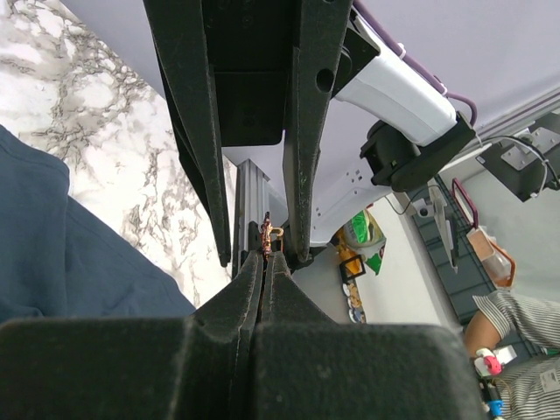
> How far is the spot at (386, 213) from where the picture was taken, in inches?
The spot at (386, 213) sits about 111.1 in away.
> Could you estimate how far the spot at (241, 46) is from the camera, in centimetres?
It's roughly 15.3 cm from the lens.
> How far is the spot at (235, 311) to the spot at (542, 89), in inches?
Roughly 39.1 in in a straight line.
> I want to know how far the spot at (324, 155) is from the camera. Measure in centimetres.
I'd estimate 88.3 cm.
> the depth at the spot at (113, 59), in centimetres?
Around 61.8 cm.
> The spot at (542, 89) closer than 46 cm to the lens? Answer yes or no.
no
